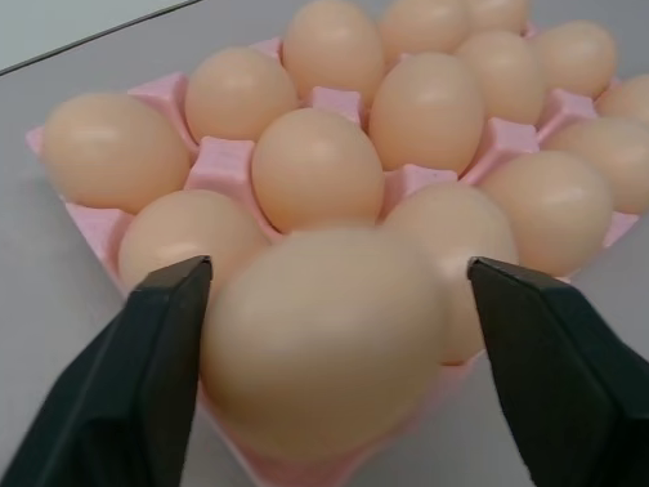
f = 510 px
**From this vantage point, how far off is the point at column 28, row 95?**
19.7 centimeters

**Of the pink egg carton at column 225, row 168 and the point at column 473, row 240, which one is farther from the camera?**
the pink egg carton at column 225, row 168

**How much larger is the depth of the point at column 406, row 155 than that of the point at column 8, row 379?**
3.4 centimeters

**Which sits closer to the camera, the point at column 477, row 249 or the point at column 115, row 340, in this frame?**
the point at column 115, row 340

